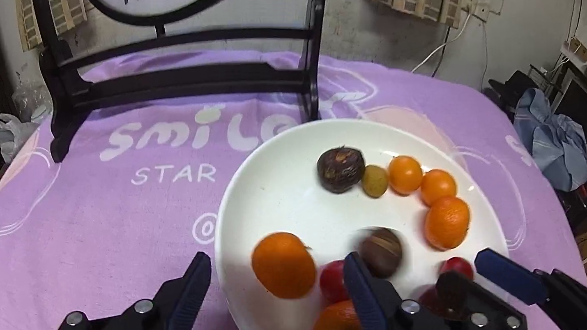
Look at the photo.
Sweeping your gaze from the left side of the picture, which of the brown chestnut or the orange located at (283, 265) would you notice earlier?
The orange
From the camera's view, is the claim 'the brown chestnut is not right of the orange located at (283, 265)' mistaken?
Yes
